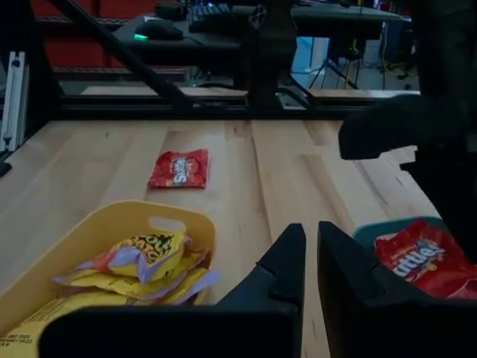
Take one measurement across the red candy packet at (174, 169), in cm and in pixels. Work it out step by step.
Real span ≈ 7.0 cm
Edge pixels: (154, 169), (208, 169)
Span in the image = 208 - 154 = 54 px
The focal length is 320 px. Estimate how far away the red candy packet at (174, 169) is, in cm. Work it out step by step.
Distance from the camera = focal length * real span / span in the image = 320 * 7.0 / 54 = 41.5 cm
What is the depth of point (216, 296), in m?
0.26
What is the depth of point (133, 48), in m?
0.78
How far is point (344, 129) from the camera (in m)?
0.20
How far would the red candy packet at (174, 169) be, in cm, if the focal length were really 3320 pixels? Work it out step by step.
Distance from the camera = focal length * real span / span in the image = 3320 * 7.0 / 54 = 430.4 cm
